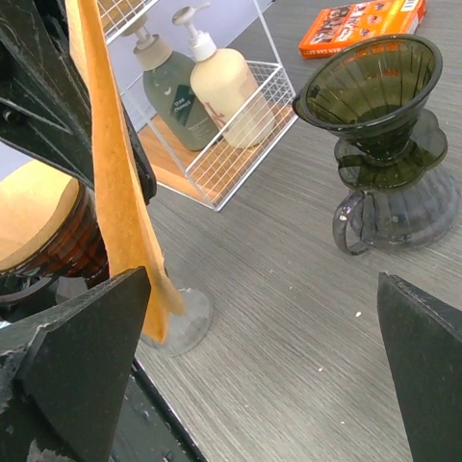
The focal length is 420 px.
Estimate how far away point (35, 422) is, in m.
0.079
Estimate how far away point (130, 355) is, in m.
0.133
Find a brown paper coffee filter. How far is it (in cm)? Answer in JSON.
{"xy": [12, 221], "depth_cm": 30.3}
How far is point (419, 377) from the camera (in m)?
0.109
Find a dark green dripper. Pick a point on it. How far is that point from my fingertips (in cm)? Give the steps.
Where the fingertips would meet: pixel (259, 279), depth: about 14.9 cm
Dark green dripper: pixel (360, 100), depth: about 35.7 cm
Forward = object depth - fingertip depth = 35.7 - 14.9 = 20.8 cm
Right of the fingertips: about 8.2 cm
Down from the fingertips: about -13.0 cm
Straight-line distance = sqrt(forward^2 + right^2 + down^2) = sqrt(20.8^2 + 8.2^2 + (-13.0)^2) = 25.9 cm
